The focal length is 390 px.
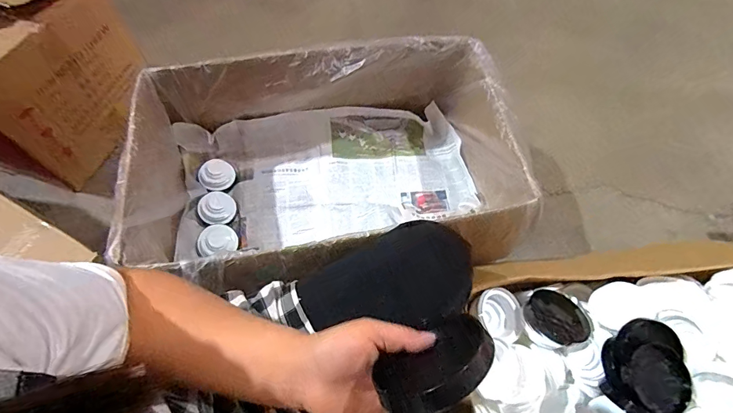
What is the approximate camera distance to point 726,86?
127.6 cm

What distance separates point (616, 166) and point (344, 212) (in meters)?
0.81

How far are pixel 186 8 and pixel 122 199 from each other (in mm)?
1250

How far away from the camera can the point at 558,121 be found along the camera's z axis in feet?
3.92

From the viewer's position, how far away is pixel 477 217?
2.108ft

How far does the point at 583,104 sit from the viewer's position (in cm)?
123.7

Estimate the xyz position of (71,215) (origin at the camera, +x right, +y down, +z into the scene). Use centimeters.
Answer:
(-76.0, 2.3, 101.6)

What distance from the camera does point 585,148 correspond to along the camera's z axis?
3.798 ft

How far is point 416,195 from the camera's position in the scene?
0.96 m

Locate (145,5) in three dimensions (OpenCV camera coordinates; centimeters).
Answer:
(-84.6, -76.9, 150.7)

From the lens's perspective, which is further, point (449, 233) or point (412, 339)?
point (449, 233)

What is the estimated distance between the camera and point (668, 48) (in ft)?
4.48

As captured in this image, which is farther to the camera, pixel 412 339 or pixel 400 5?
pixel 400 5

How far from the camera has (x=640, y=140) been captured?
1186 mm

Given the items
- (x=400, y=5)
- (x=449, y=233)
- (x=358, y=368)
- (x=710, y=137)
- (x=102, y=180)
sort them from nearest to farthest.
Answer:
(x=358, y=368) → (x=449, y=233) → (x=102, y=180) → (x=710, y=137) → (x=400, y=5)

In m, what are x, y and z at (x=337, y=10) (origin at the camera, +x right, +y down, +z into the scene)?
(-0.112, -0.751, 1.508)

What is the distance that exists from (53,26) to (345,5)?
3.235 ft

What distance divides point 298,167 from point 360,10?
0.85 metres

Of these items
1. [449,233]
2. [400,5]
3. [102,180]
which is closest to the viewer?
[449,233]

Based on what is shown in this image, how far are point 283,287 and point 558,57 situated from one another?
1.26 meters

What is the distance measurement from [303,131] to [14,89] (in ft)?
1.90

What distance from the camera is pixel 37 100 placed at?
32.54 inches

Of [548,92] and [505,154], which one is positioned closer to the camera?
[505,154]
